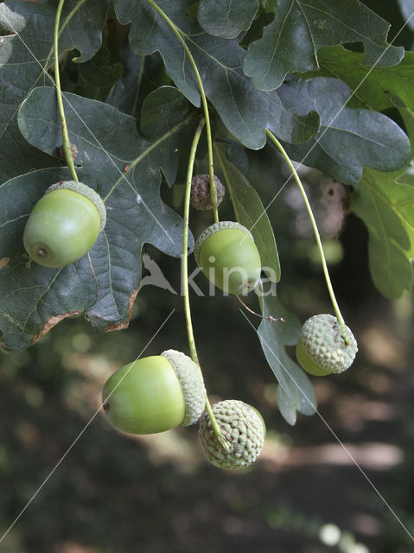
**Please, the length of the acorn stem at [184, 278]?**
84 mm.

**Could you tell me whether the small green acorn at [155, 394] would fit into a gap 40 mm wide?**
Yes.

**The small green acorn at [155, 394] is how far from the camera?**
214 mm.

**I'd like to know which is nearer the camera: the acorn stem at [184, 278] or the dark green leaf at [251, 214].**
The acorn stem.

